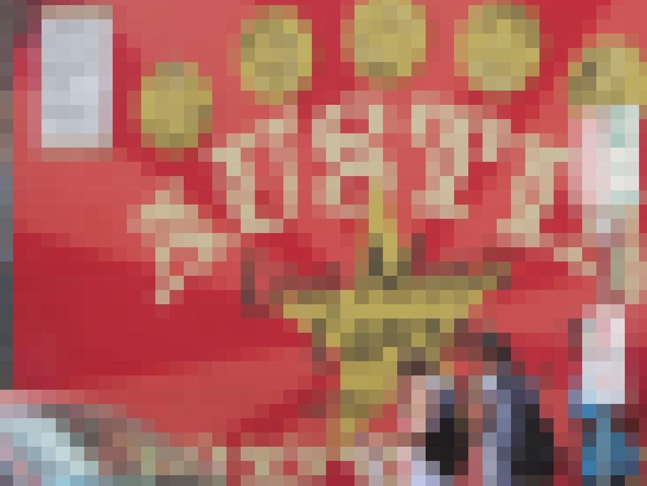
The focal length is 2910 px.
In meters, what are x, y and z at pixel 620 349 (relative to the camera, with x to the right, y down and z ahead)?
(1.81, 0.65, 17.66)

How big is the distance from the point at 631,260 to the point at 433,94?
6.26ft

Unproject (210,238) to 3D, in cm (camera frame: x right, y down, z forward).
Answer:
(-82, -3, 2099)

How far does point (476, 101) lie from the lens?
2028 cm

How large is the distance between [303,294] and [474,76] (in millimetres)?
1988

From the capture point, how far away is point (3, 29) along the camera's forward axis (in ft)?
70.9

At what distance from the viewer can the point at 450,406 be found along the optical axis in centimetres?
1899

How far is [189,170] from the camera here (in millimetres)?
21058

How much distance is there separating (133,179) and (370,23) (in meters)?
2.15

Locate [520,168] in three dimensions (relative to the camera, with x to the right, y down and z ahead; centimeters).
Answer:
(137, -51, 2016)

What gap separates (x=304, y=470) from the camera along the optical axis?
20.0 m

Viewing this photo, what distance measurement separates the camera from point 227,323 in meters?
21.0

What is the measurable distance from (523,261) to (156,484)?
6.31 m

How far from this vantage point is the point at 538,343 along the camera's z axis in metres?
20.0

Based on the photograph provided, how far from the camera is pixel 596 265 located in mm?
19626

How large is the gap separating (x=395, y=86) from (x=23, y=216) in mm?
3106

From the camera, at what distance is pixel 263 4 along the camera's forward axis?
20.9 meters

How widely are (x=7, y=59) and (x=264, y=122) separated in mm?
2147
